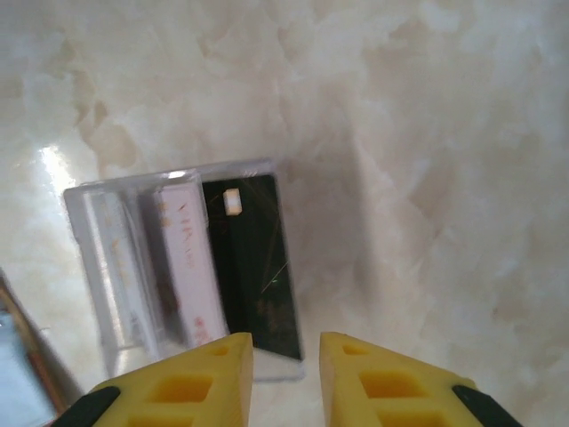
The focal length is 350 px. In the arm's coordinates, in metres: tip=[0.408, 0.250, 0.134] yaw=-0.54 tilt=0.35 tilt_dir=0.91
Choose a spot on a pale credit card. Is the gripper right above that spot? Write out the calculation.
Pale credit card: pixel (185, 258)
Spot straight below the gripper: (279, 284)
Offset right in the picture ≈ -0.044 m
Offset up in the picture ≈ 0.009 m
Picture right, in the arm's axes = (cos(yaw), sin(yaw)) = (cos(-0.54), sin(-0.54)) = (0.858, -0.514)
Picture up, in the arm's axes = (-sin(yaw), cos(yaw)) = (0.514, 0.858)
Move = offset right · picture right + offset up · picture up = -0.044 · (0.858, -0.514) + 0.009 · (0.514, 0.858) = (-0.033, 0.030) m
New position = tip + move = (0.408, 0.250) + (-0.033, 0.030) = (0.375, 0.280) m
Length of the move = √((-0.033)² + 0.030²) = 0.045 m
Lined up (within 0.02 m)? 0.045 ≥ 0.02, so no
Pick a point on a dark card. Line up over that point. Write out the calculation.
Dark card: pixel (254, 276)
Spot straight below the gripper: (279, 284)
Offset right in the picture ≈ -0.011 m
Offset up in the picture ≈ 0.001 m
Picture right, in the arm's axes = (cos(yaw), sin(yaw)) = (cos(-0.54), sin(-0.54)) = (0.858, -0.514)
Picture up, in the arm's axes = (-sin(yaw), cos(yaw)) = (0.514, 0.858)
Move = offset right · picture right + offset up · picture up = -0.011 · (0.858, -0.514) + 0.001 · (0.514, 0.858) = (-0.009, 0.007) m
New position = tip + move = (0.408, 0.250) + (-0.009, 0.007) = (0.399, 0.257) m
Length of the move = √((-0.009)² + 0.007²) = 0.011 m
Already lined up (within 0.02 m)? 0.011 < 0.02, so yes
